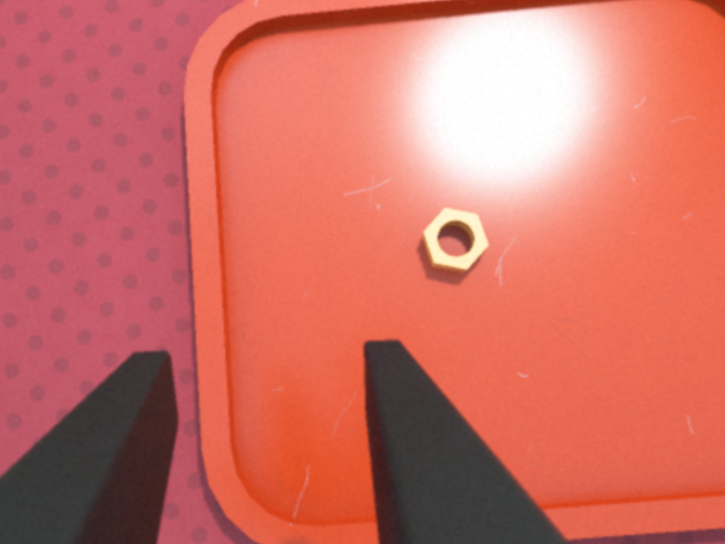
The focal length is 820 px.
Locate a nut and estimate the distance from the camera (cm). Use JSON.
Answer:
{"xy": [463, 222], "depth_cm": 23.5}

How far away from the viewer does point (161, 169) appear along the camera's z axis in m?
0.248

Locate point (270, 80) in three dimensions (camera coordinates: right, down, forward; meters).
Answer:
(-0.028, -0.059, 0.248)

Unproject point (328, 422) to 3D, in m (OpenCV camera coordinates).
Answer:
(-0.010, 0.043, 0.235)

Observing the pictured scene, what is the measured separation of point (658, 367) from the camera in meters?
0.236

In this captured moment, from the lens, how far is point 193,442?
23.8 centimetres

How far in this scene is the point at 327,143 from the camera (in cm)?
24.6

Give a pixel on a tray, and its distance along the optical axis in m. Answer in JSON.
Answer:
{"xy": [589, 282], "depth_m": 0.239}

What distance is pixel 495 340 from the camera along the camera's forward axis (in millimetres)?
237

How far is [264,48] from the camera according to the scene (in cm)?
25.0

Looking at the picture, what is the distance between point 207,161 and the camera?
9.34 inches

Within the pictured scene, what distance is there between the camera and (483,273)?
0.240 m
